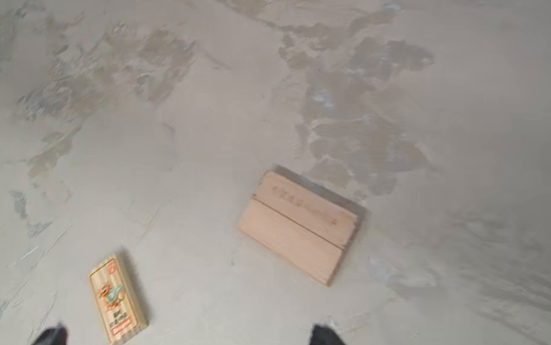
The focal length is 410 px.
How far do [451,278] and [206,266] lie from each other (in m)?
0.166

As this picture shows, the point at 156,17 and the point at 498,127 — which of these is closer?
the point at 498,127

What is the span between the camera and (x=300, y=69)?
378mm

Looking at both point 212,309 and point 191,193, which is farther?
point 191,193

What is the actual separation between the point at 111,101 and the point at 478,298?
1.141 ft

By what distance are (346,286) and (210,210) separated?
0.377 ft

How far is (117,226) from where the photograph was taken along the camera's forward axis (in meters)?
0.357

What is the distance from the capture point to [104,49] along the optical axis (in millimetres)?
442

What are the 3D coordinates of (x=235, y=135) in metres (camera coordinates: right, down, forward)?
(-0.038, -0.032, 0.367)

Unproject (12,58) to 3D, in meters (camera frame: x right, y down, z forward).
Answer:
(-0.350, -0.140, 0.474)

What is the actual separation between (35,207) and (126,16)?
0.233m

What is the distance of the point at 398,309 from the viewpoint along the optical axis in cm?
29.9

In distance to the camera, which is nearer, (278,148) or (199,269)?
(199,269)

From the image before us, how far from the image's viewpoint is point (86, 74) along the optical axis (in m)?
0.434

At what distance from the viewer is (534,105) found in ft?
1.079

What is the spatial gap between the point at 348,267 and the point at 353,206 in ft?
0.137

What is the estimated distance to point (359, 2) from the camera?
1.281 ft

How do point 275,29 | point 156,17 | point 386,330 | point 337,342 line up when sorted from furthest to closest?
point 156,17 > point 275,29 > point 386,330 > point 337,342

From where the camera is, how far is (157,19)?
1.446 ft

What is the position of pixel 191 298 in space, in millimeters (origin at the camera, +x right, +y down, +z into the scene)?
(-68, 90, 324)

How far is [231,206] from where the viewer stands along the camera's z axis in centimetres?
34.4

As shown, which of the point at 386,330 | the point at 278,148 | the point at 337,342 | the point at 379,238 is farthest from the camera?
the point at 278,148

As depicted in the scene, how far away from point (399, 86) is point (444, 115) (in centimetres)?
3.9
